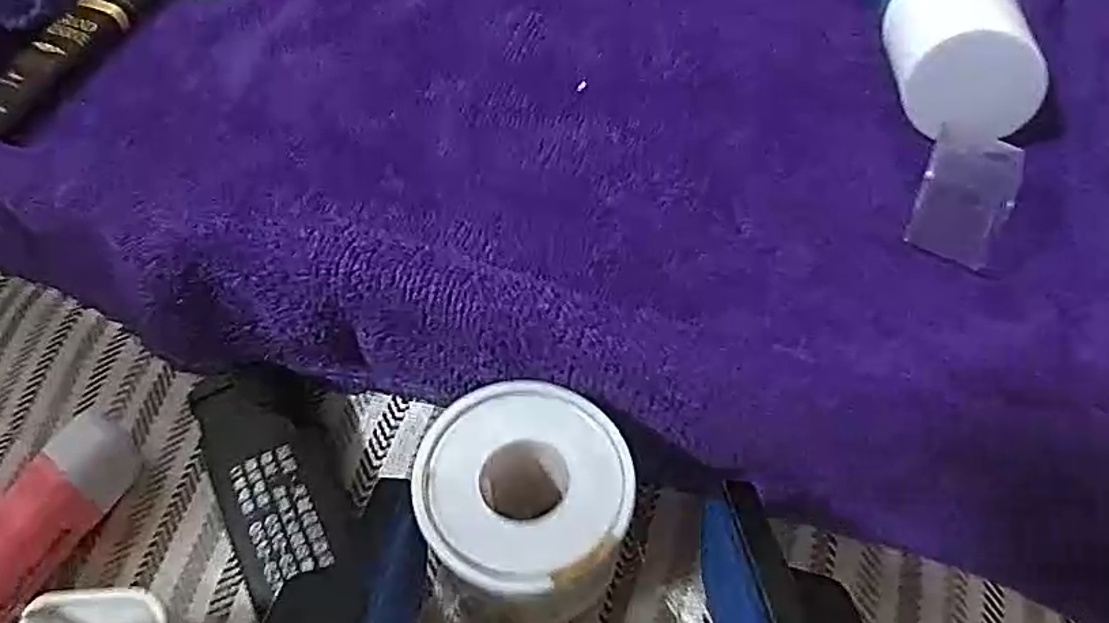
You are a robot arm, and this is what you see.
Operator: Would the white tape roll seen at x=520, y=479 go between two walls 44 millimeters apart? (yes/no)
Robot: yes
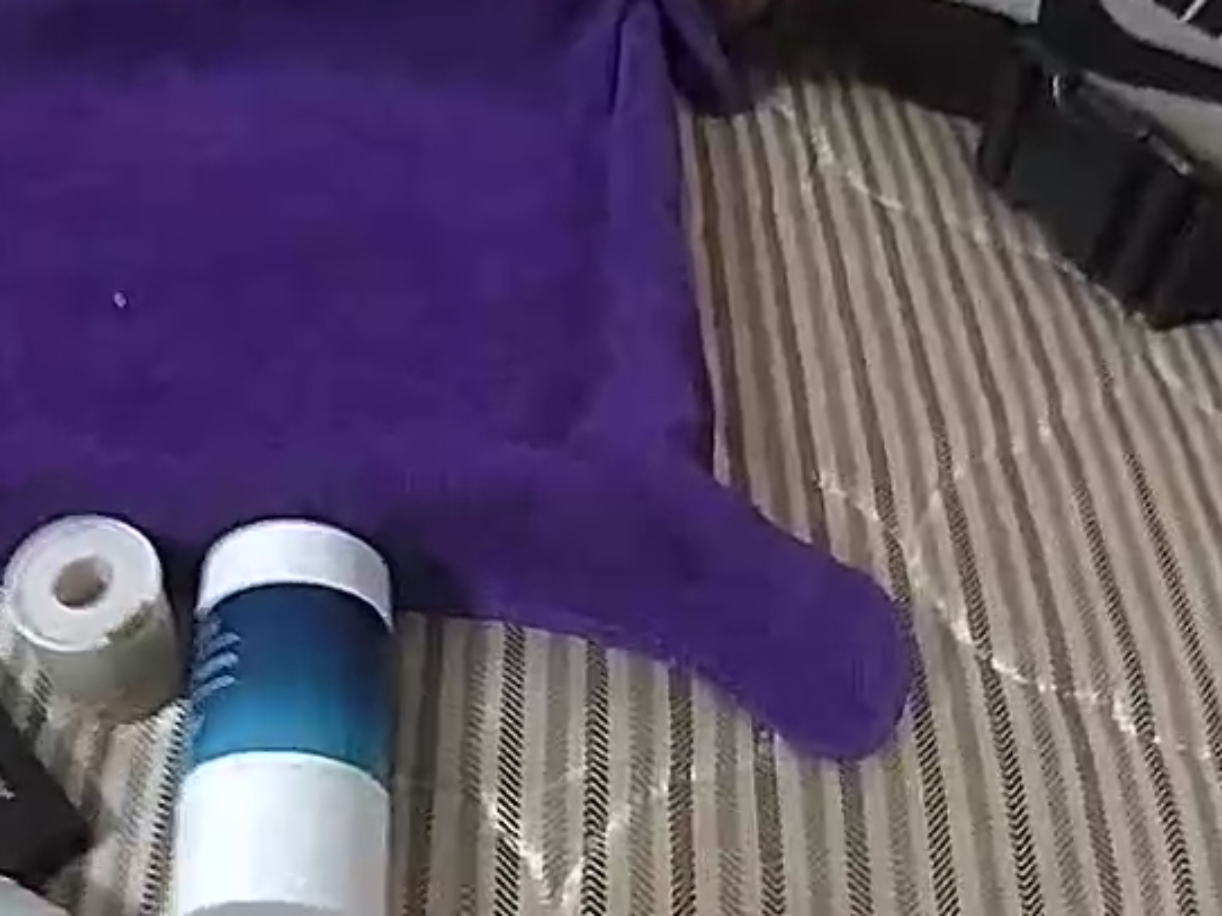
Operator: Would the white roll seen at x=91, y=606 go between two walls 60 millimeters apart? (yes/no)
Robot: yes
